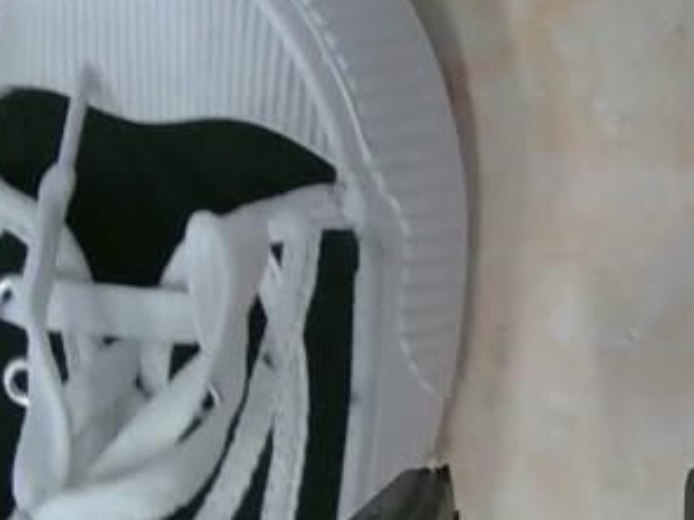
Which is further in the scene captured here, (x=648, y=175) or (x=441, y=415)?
(x=441, y=415)

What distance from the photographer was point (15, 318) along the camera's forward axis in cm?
20.6

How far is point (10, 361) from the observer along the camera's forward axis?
0.21m

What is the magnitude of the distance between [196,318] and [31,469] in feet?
0.12

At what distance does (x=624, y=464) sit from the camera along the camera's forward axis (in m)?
0.21

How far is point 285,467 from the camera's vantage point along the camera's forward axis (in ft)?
0.63

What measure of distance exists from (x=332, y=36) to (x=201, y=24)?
24mm

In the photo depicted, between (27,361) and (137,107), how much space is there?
0.164ft

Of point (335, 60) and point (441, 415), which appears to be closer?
point (335, 60)

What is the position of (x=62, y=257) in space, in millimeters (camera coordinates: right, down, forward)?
(-48, 0, 197)

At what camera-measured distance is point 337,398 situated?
0.19m

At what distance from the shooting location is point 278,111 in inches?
7.41

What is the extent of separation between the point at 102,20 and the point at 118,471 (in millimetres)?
82

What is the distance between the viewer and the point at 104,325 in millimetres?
200

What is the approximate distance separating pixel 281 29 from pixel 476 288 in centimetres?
6.7

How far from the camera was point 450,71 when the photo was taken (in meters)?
0.21

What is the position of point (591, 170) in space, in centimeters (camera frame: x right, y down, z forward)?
(4.9, -1.8, 20.1)

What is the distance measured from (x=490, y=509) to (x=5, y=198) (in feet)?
0.38

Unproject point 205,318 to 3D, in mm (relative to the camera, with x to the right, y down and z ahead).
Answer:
(-24, 11, 190)

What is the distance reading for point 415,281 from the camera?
198mm
